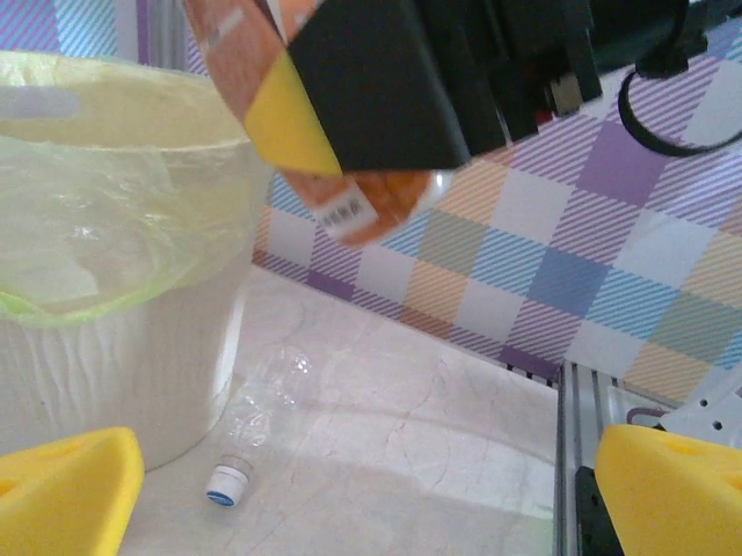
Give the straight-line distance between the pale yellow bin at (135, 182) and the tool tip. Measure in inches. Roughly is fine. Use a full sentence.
The distance separating the pale yellow bin at (135, 182) from the fingertips is 8 inches.

